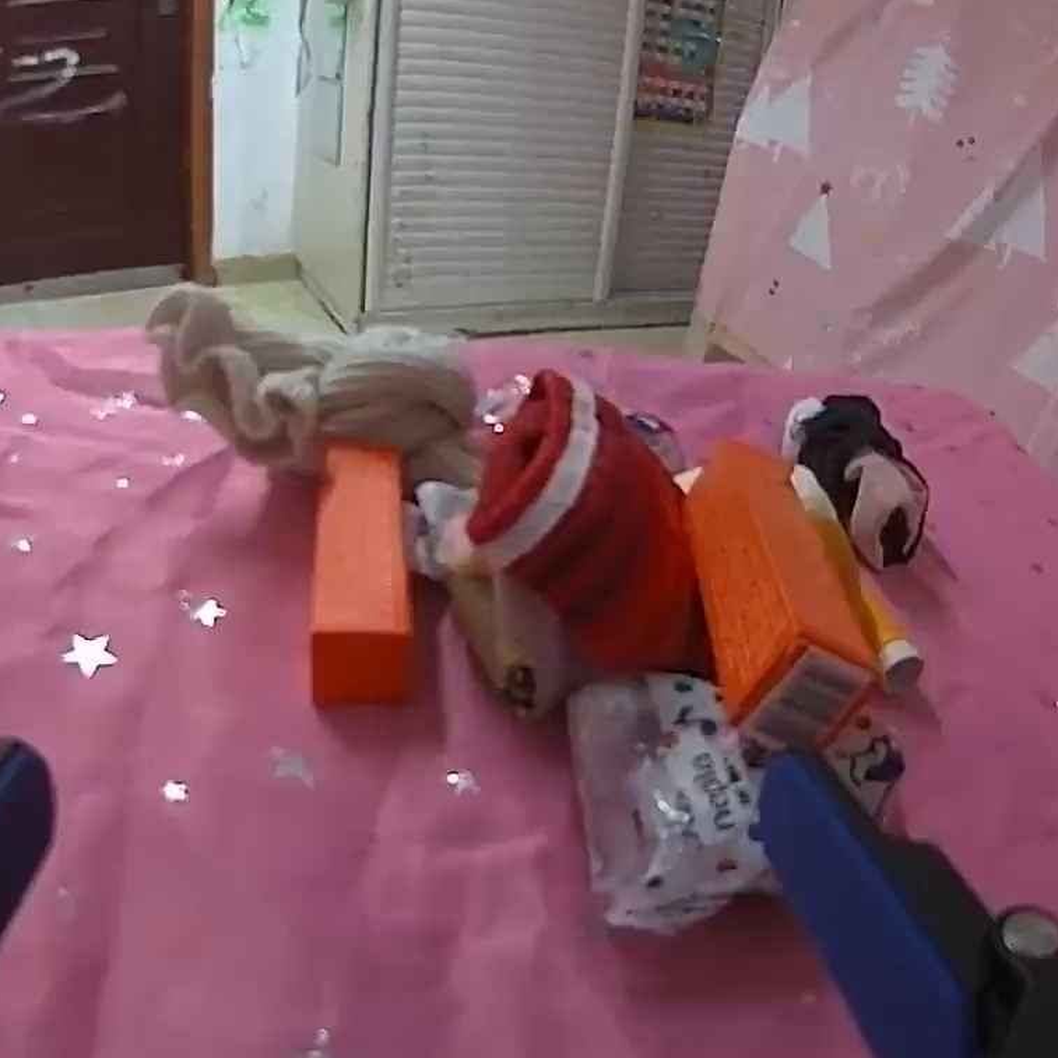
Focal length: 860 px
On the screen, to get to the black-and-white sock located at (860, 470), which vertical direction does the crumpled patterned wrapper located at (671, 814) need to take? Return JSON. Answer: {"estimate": "up"}
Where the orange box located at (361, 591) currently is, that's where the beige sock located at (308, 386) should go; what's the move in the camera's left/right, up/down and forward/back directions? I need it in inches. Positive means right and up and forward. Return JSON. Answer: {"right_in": 0.7, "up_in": -2.3, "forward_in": -2.0}
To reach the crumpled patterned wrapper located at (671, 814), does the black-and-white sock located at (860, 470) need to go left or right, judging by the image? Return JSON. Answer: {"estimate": "left"}
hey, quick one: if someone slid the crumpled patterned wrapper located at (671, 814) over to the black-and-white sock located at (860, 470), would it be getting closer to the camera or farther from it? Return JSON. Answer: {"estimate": "farther"}
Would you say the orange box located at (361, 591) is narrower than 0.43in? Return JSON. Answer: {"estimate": false}
